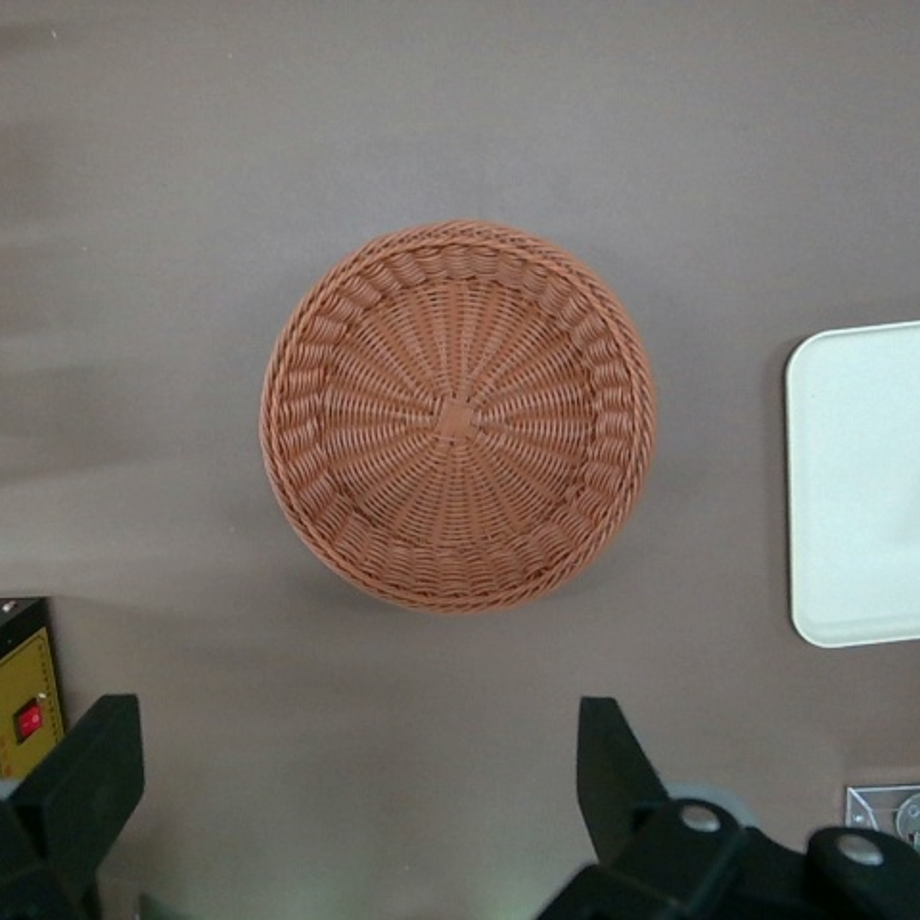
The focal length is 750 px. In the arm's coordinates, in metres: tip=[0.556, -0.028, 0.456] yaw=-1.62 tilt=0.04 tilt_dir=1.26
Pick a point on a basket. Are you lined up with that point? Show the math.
Basket: at (459, 414)
Spot straight below the gripper: (424, 449)
Gap right in the picture ≈ 0.028 m
Gap up in the picture ≈ 0.028 m
Picture right, in the arm's axes = (cos(yaw), sin(yaw)) = (cos(-1.62), sin(-1.62)) = (-0.049, -0.999)
Picture up, in the arm's axes = (-sin(yaw), cos(yaw)) = (0.999, -0.049)
Move = gap right × picture right + gap up × picture up = 0.028 × (-0.049, -0.999) + 0.028 × (0.999, -0.049) = (0.027, -0.029) m
Goal = tip + move = (0.556, -0.028) + (0.027, -0.029) = (0.583, -0.057) m
Distance to move = √(0.027² + (-0.029)²) = 0.040 m
Lined up (within 0.02 m)? 0.040 ≥ 0.02, so no
